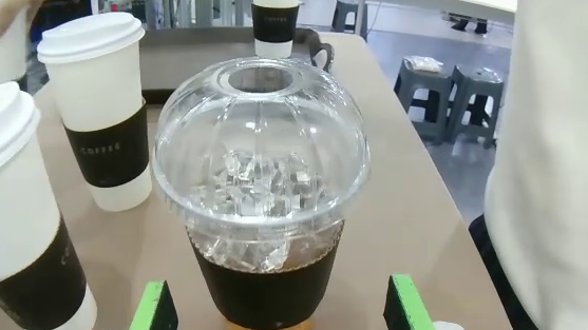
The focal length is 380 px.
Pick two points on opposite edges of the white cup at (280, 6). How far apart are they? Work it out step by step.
Real size ~ 7.1 cm
Opposite edges: (253, 6), (298, 6)
Size in pixels = 298 - 253 = 45 px
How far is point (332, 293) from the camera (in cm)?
27.1
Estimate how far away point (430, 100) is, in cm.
212.5
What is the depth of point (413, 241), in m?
0.318
